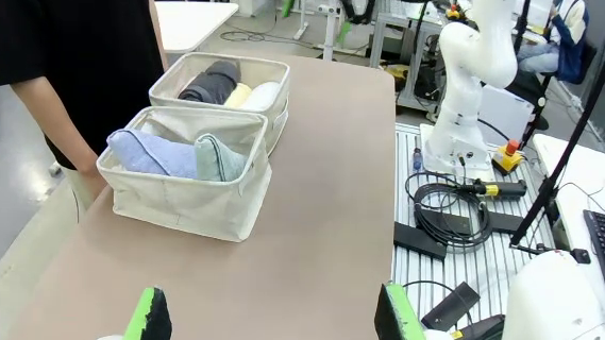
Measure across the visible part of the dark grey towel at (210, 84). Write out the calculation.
Actual size ≈ 8.3 cm
Opposite edges: (200, 74), (226, 100)
Size in pixels = √((226 − 200)² + (100 − 74)²) = 37 px
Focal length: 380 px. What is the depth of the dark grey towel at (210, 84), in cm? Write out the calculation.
Distance from the camera = focal length × actual size ÷ size in pixels = 380 × 8.3 ÷ 37 = 85.2 cm
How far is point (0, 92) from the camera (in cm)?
291.0
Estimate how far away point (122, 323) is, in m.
0.56
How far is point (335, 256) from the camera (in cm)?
66.4
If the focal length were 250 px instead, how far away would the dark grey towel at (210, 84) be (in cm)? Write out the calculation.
Distance from the camera = focal length × actual size ÷ size in pixels = 250 × 8.3 ÷ 37 = 56.1 cm
